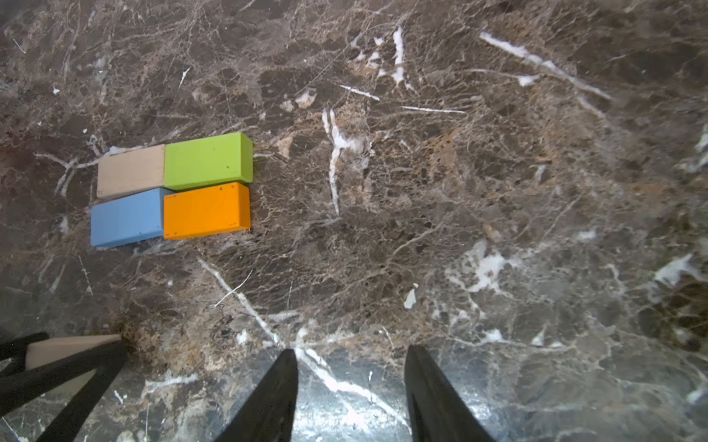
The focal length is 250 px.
In the plane perpendicular to the gripper's axis, the tool must move to align with the pale wooden block at pixel (131, 172) by 0.164 m to the left and 0.035 m up.
In the plane perpendicular to the gripper's axis, the tool must move to align with the orange brick at pixel (210, 210) by 0.097 m to the left and 0.018 m up.
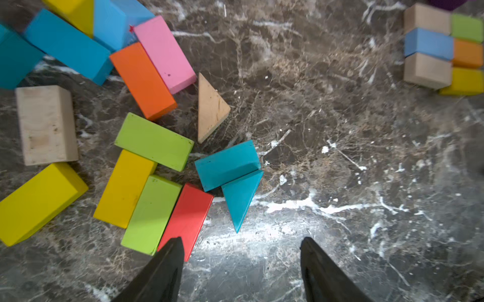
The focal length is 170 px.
In the plane perpendicular to the gripper's axis, the tool must move to align with the green brick at pixel (143, 137) by 0.086 m to the left and 0.030 m up.
